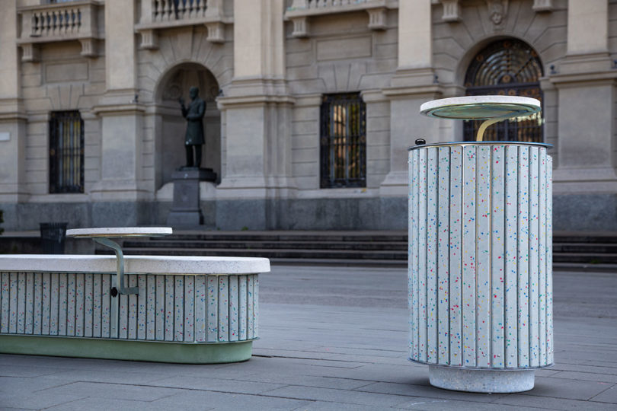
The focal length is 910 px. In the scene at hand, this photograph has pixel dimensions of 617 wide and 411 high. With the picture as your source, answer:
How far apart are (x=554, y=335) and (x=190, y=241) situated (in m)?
14.6

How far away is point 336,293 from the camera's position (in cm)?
1420

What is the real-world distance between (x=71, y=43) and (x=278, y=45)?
24.7 ft

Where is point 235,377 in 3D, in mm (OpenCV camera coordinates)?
(-538, 1276, 6707)

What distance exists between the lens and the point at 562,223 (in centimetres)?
2222

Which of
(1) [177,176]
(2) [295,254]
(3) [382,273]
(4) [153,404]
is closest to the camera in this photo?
(4) [153,404]

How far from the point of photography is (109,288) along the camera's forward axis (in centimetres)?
754

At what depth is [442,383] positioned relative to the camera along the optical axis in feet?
20.7

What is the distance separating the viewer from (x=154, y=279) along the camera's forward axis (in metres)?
7.38

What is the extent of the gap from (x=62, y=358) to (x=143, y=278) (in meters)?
1.03

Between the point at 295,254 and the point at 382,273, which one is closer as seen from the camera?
the point at 382,273

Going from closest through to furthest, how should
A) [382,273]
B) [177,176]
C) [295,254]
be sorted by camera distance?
[382,273], [295,254], [177,176]

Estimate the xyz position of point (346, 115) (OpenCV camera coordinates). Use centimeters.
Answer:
(111, -260, 2617)

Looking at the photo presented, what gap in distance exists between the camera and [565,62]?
22531 millimetres

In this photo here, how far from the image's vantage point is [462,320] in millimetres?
6098

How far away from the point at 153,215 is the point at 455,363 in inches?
903

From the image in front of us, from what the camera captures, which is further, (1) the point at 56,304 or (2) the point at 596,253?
(2) the point at 596,253

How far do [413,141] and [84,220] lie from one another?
11.2 metres

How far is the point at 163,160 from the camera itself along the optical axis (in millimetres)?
28859

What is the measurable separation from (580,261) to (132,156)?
14.9m

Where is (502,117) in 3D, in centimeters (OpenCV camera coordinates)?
(143, -65, 671)

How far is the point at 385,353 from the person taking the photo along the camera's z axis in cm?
804

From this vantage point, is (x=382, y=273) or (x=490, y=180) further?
(x=382, y=273)
